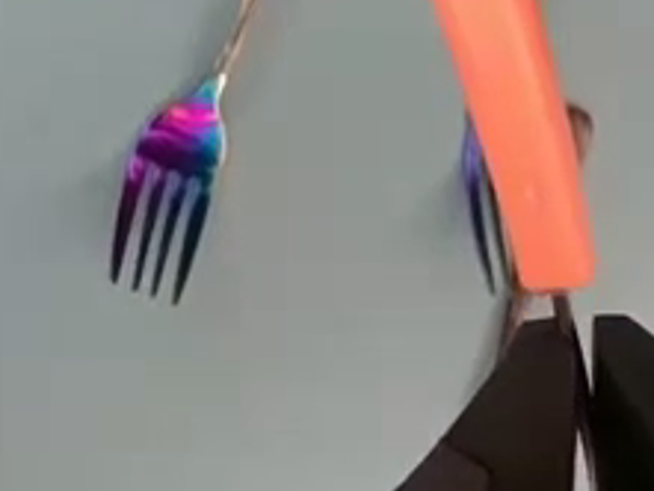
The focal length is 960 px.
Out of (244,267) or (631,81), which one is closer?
(244,267)

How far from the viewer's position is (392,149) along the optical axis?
0.965 ft

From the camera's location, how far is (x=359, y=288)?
29.8 centimetres

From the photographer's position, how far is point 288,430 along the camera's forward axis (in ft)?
0.974

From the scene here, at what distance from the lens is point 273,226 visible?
11.17 inches

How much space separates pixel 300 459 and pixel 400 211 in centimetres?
8.2

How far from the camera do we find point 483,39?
9.6 cm

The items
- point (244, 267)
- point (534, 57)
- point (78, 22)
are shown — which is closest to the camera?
point (534, 57)

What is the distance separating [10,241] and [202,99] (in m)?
0.060

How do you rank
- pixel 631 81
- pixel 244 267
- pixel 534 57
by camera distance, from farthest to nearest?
pixel 631 81
pixel 244 267
pixel 534 57

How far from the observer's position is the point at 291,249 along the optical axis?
28.7 cm

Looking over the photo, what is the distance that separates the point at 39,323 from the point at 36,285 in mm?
10

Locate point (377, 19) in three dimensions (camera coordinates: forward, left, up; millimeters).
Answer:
(284, -15, 68)

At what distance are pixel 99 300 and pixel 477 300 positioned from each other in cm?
11.9

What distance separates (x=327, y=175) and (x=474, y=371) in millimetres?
86

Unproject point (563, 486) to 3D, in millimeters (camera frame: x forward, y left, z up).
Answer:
(66, -17, -17)

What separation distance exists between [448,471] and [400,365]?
0.241m

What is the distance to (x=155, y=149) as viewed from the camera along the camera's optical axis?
0.266 m

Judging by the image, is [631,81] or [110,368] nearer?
[110,368]

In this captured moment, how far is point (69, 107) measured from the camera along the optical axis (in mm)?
257

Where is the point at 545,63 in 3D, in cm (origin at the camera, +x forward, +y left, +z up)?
(9.7, -2.3, 1.9)

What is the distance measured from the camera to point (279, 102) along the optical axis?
278mm

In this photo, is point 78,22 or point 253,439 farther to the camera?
point 253,439
